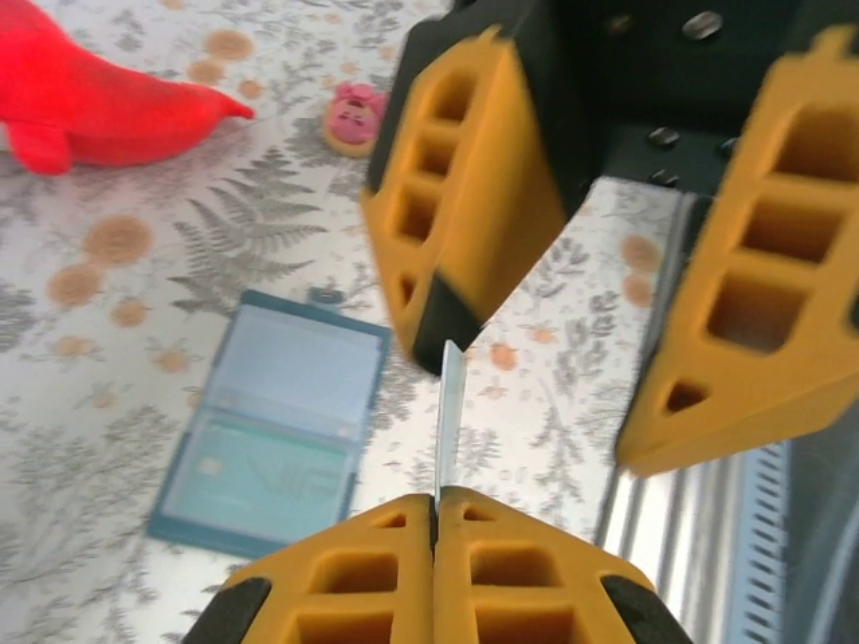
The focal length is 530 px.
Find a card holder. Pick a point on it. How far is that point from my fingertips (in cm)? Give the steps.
Where the fingertips would meet: at (434, 519), depth ≈ 9.3 cm
Card holder: at (269, 430), depth ≈ 31.5 cm
Forward = object depth − fingertip depth = 31.5 − 9.3 = 22.2 cm
Right of the fingertips ≈ -9.4 cm
Down from the fingertips ≈ 3.0 cm
Straight-line distance = √(forward² + right² + down²) = √(22.2² + (-9.4)² + 3.0²) = 24.3 cm
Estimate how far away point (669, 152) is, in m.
0.128
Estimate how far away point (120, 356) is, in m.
0.322
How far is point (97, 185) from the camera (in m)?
0.370
